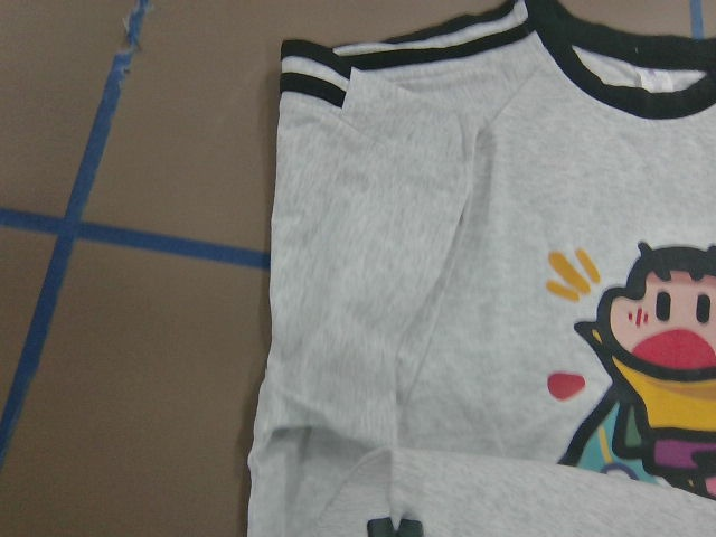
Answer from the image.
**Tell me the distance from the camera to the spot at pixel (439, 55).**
Roughly 0.349 metres.

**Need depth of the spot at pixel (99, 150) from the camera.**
Roughly 0.306 metres.

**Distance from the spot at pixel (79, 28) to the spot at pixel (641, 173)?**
Roughly 0.375 metres.

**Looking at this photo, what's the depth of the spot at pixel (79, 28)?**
Roughly 0.325 metres.

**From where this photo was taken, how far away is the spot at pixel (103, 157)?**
Roughly 0.305 metres.

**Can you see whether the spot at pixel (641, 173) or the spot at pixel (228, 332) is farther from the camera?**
The spot at pixel (641, 173).

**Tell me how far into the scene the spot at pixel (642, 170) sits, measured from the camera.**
Roughly 0.349 metres.

